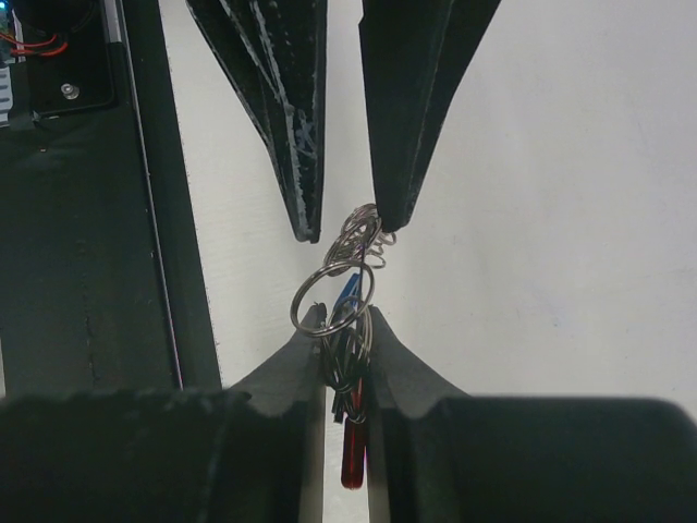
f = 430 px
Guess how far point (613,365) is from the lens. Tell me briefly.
Point (613,365) sits 38.5 cm from the camera.
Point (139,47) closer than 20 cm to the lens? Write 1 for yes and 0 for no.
0
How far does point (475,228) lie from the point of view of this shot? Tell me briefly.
Measured from the camera, point (475,228) is 39.4 cm away.
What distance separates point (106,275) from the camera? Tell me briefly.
Measured from the camera, point (106,275) is 35.5 cm away.
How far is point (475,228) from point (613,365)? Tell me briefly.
The distance from point (475,228) to point (613,365) is 17.8 cm.
